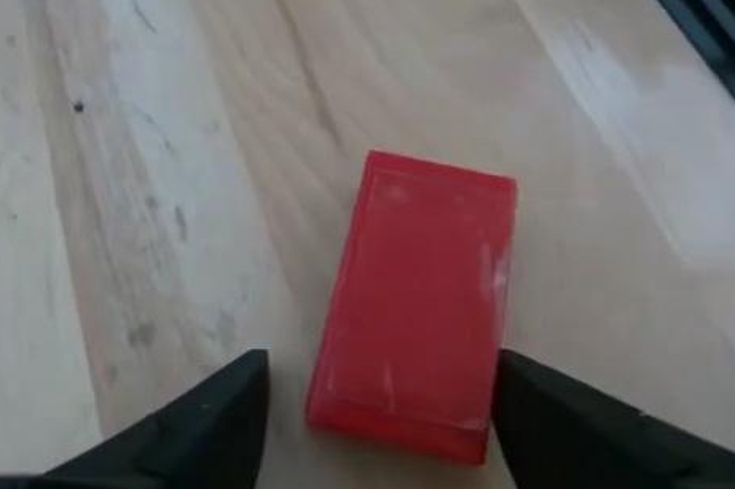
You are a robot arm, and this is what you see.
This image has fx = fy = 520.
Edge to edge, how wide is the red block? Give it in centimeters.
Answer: ~3.2 cm.
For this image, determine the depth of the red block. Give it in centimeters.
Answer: ~9.5 cm.
